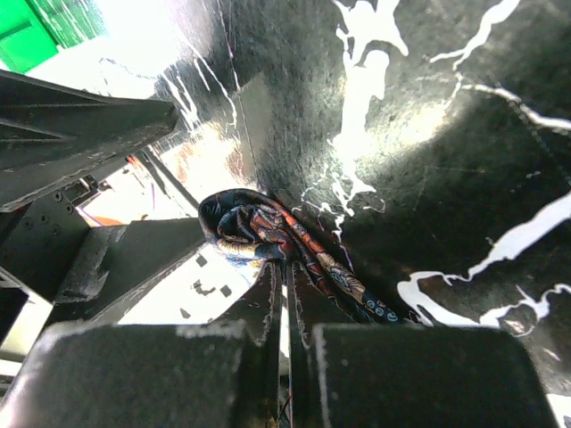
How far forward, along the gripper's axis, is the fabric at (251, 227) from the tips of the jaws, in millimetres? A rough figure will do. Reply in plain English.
8 mm along the approach axis.
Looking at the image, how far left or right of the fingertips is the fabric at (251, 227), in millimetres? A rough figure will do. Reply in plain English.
Roughly 14 mm to the left.
